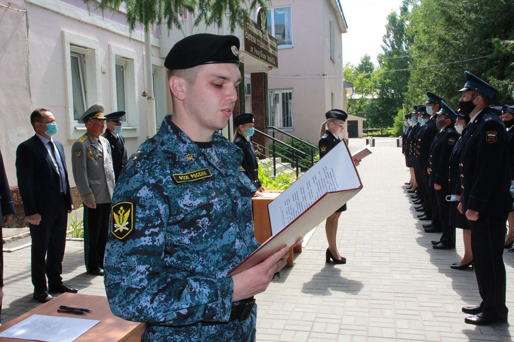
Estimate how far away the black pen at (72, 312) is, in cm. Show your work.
Edges: (56, 310), (87, 313)
True size across the view ≈ 16.8 cm
Size in the image = sqrt((87 - 56)^2 + (313 - 310)^2) = 31 px
Focal length ≈ 440 px
Distance from the camera = focal length * true size / size in the image = 440 * 16.8 / 31 = 238.5 cm
